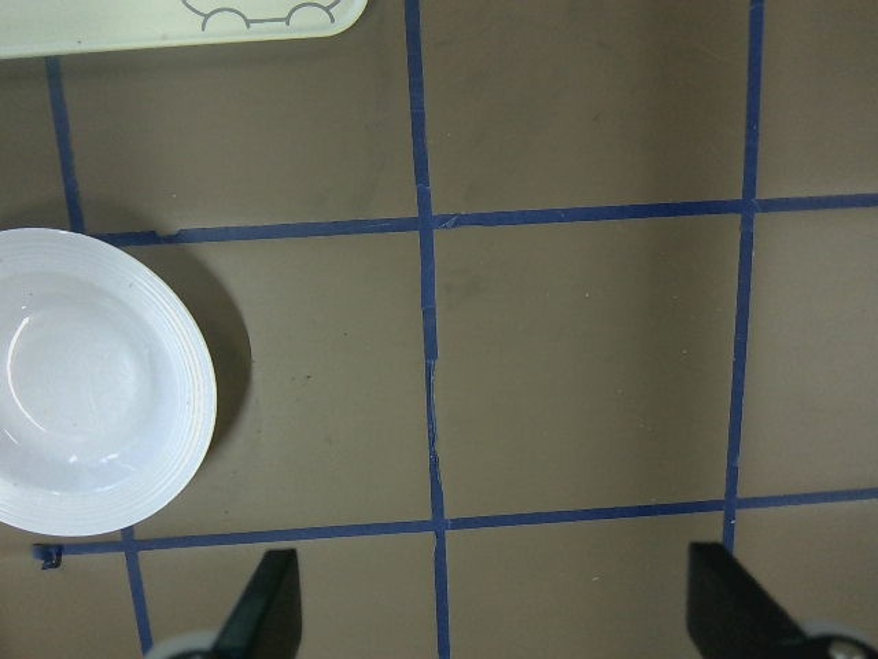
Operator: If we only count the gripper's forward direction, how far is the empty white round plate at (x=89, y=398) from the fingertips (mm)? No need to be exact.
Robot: 311mm
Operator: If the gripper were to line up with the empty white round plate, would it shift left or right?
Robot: left
